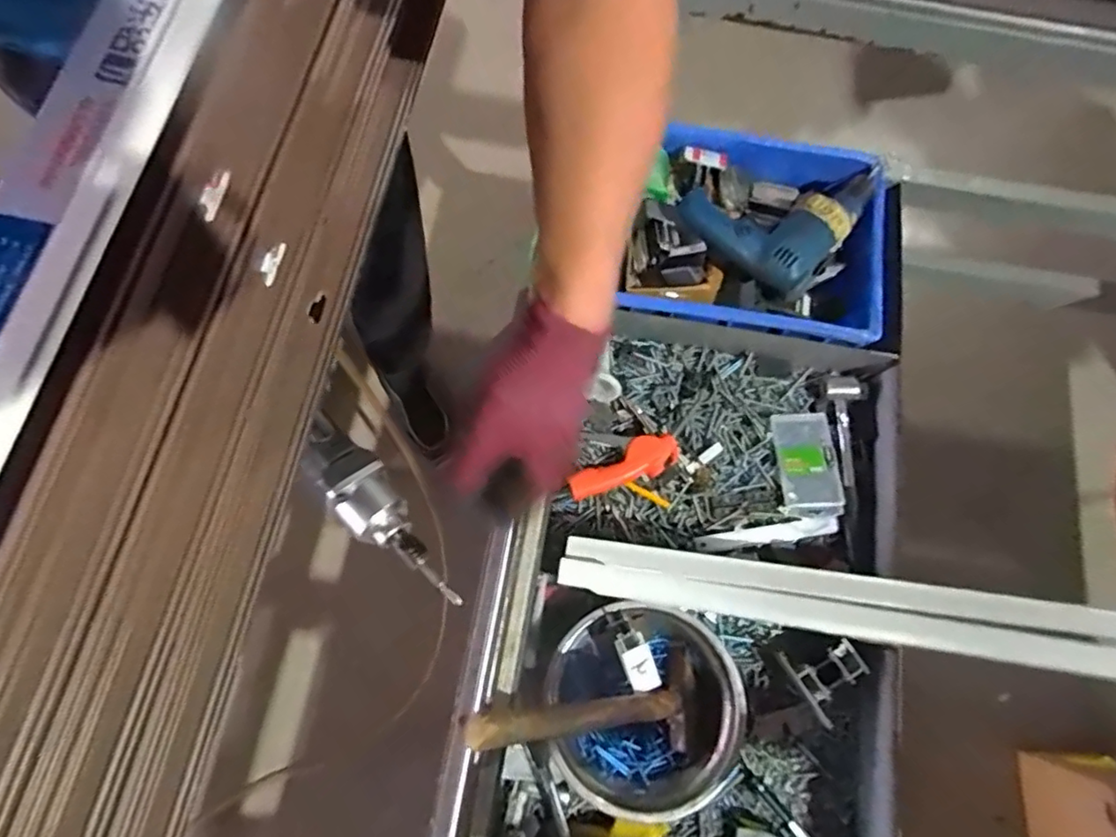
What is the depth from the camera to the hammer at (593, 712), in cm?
55.1
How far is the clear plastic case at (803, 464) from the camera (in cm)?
74.5
